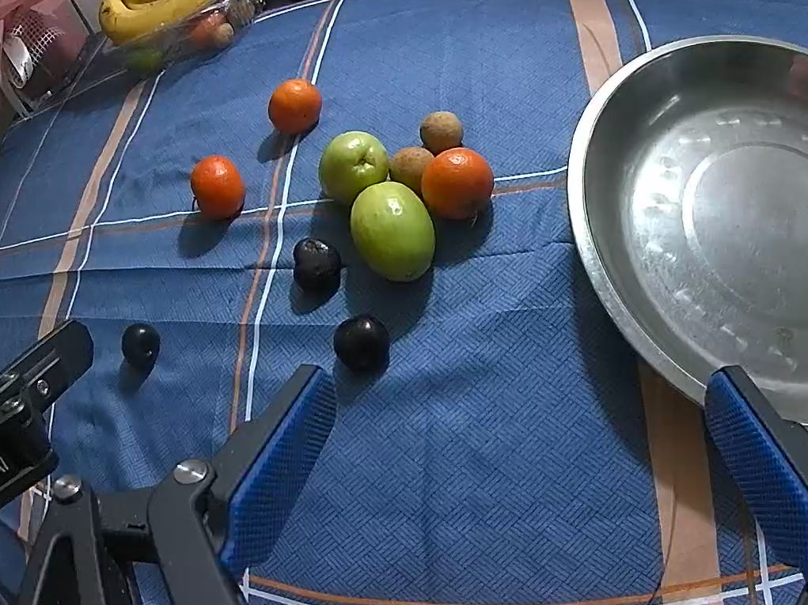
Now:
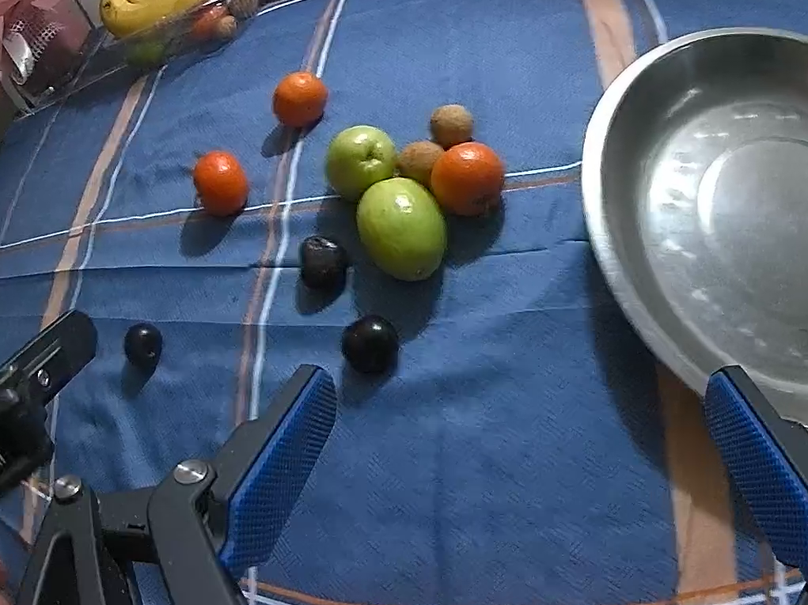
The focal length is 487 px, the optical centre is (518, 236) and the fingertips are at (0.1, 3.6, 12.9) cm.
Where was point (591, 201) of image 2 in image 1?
[576, 205]
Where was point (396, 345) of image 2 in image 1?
[387, 344]
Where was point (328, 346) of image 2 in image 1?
[322, 345]
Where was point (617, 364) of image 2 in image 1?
[601, 362]
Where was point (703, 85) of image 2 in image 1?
[685, 91]
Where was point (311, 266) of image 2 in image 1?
[305, 268]
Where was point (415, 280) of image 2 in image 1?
[405, 281]
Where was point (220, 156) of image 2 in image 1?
[217, 161]
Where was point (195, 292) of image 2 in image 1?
[192, 293]
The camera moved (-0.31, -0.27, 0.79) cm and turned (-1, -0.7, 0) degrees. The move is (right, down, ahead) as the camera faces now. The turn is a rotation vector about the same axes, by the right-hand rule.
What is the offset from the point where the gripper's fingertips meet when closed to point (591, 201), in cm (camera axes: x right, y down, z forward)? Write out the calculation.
In image 1: (576, 205)
Lens distortion: small
Without the rotation = (576, 205) rotated by (1, 0.7, 0) degrees = (582, 196)
Parallax in x = 582 - 591 = -9 px, too small to triangulate
Depth ~ 20.7 cm
Right of the camera = (x - centre x) * depth / focal length = (591 - 518) * 20.7 / 487 = 3.1 cm
Down from the camera = (y - centre y) * depth / focal length = (201 - 236) * 20.7 / 487 = -1.5 cm
From the fingertips = (right, down, depth) - fingertips = (3.1, -1.5, 20.7) - (0.1, 3.6, 12.9) = (3.0, -5.1, 7.8) cm
Would closing now pinch that exact spot? no
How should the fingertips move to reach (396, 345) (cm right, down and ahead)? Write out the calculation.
In image 1: (387, 344)
Lens distortion: too large to triangulate
Depth ~ 20.9 cm
Right of the camera ~ -5.4 cm
Down from the camera ~ 4.9 cm
From the fingertips = (right, down, depth) - fingertips = (-5.4, 4.9, 20.9) - (0.1, 3.6, 12.9) = (-5.5, 1.3, 8.0) cm
Would closing now pinch that exact spot? no
